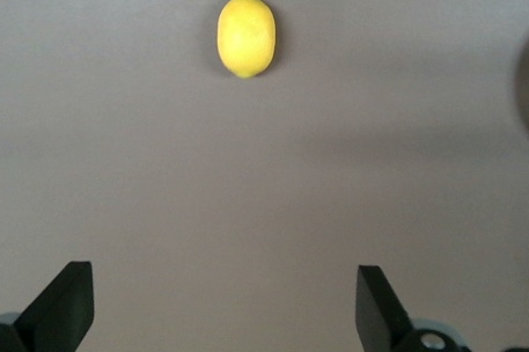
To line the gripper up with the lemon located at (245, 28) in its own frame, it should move 0.1 inches to the right and 5.0 inches up.
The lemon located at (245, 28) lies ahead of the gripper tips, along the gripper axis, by 12.2 inches.
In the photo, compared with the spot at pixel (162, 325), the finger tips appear higher.
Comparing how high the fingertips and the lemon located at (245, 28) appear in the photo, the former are lower.
